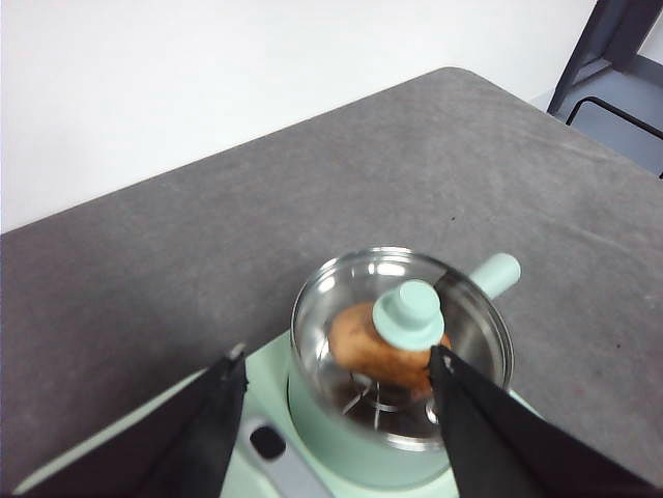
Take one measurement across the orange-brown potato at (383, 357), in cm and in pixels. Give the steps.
Actual size ≈ 8.4 cm
Endpoints: (335, 317), (427, 393)
Size in pixels = √((427 − 335)² + (393 − 317)²) = 119 px
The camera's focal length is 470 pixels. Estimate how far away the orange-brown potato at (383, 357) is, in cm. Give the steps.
Depth = focal length × actual size ÷ size in pixels = 470 × 8.4 ÷ 119 = 33.2 cm
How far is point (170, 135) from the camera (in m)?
0.593
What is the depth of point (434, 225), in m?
0.623
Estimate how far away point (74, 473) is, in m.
0.072
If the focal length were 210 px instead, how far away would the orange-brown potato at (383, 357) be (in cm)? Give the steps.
Depth = focal length × actual size ÷ size in pixels = 210 × 8.4 ÷ 119 = 14.8 cm
